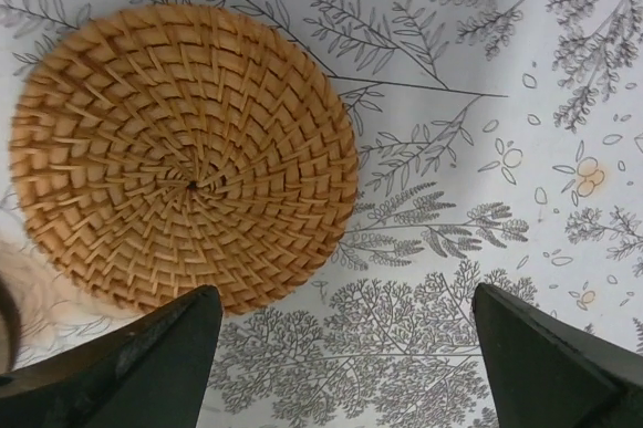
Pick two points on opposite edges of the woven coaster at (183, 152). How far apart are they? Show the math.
Real size: about 10.4 cm
Edges: (11, 154), (356, 162)
Size in pixels = sqrt((356 - 11)^2 + (162 - 154)^2) = 345 px
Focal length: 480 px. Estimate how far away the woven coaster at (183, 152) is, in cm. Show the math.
Distance from the camera = focal length * real size / size in pixels = 480 * 10.4 / 345 = 14.5 cm
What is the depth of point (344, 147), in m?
0.161
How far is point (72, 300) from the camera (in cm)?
16.9
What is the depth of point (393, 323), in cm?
21.1
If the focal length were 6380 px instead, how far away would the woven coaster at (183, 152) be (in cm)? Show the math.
Distance from the camera = focal length * real size / size in pixels = 6380 * 10.4 / 345 = 192.3 cm
